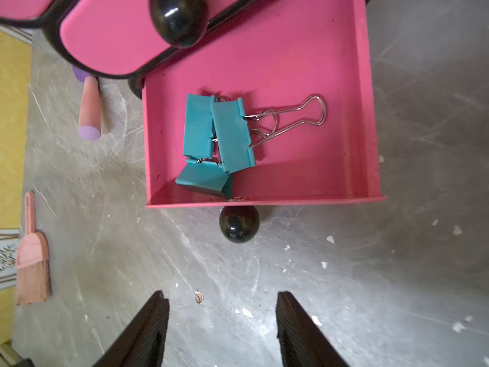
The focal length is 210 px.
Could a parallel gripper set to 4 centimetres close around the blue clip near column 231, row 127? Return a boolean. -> true
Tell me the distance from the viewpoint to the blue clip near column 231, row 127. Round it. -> 16 centimetres
